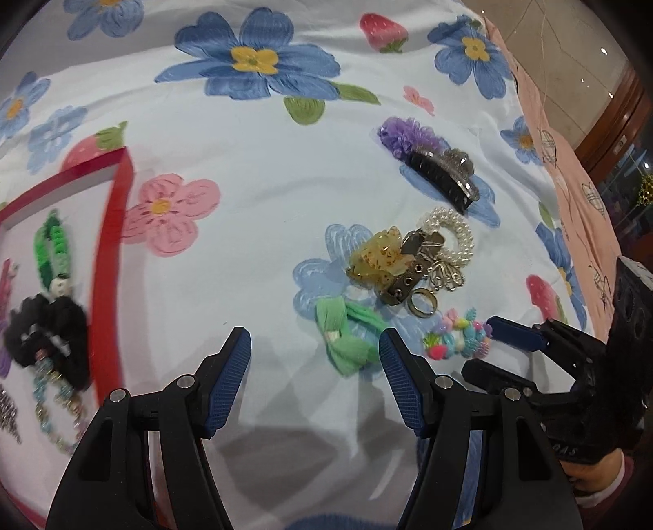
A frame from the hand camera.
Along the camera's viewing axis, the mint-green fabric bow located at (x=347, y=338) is 133 mm out.
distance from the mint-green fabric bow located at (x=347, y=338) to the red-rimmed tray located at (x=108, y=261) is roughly 150 mm
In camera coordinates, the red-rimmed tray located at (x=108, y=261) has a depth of 115 mm.
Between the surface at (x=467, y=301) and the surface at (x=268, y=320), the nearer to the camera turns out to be the surface at (x=268, y=320).
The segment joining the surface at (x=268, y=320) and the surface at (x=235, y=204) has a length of 87 mm.
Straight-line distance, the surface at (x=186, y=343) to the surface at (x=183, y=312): 18 mm.
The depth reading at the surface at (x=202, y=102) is 215 mm.
